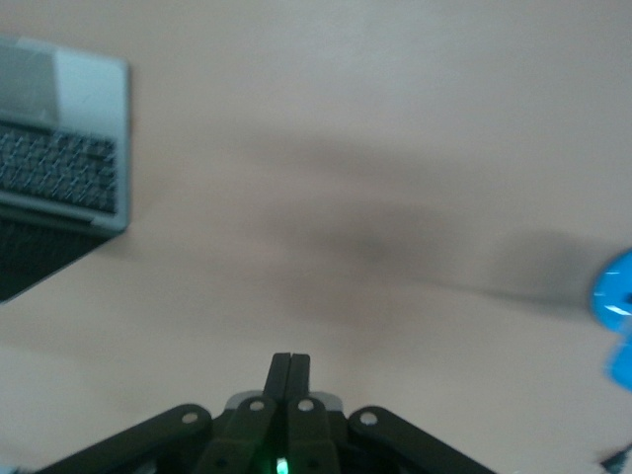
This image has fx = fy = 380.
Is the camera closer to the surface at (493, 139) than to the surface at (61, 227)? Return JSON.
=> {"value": true}
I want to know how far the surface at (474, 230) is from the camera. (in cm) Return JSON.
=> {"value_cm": 48.6}
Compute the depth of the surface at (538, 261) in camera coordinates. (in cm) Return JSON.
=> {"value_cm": 49.5}
